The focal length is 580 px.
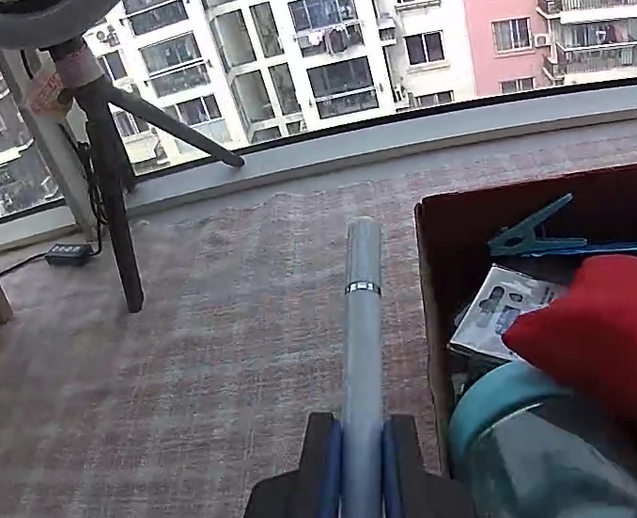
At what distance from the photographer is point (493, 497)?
0.167 meters

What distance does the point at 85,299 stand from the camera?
0.502 m

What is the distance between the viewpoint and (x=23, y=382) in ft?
1.419

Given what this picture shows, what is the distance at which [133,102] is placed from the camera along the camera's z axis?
0.452m

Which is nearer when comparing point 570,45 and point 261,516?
point 261,516

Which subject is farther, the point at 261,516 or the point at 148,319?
the point at 148,319

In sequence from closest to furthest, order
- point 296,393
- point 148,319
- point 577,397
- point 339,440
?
point 339,440 → point 577,397 → point 296,393 → point 148,319

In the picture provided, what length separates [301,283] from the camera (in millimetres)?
434

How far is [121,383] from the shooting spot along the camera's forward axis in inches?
15.77

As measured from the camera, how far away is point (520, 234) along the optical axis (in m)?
0.305

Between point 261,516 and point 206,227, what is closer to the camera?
point 261,516

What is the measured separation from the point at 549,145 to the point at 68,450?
1.552ft

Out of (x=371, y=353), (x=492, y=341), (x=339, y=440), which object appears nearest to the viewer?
(x=339, y=440)

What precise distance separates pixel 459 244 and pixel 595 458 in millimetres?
186

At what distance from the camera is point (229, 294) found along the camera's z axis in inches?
17.59

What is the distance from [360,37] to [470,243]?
280mm

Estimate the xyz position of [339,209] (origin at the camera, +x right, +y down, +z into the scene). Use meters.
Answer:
(0.018, -0.043, 0.499)

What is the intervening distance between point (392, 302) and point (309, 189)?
184 mm

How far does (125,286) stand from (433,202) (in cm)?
27.2

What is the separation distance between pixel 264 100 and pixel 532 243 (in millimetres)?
345

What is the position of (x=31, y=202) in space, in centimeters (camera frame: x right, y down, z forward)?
(-34.8, -7.0, 63.7)

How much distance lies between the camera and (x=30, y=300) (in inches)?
20.92

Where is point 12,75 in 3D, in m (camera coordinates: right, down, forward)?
(-0.287, -0.171, 0.466)
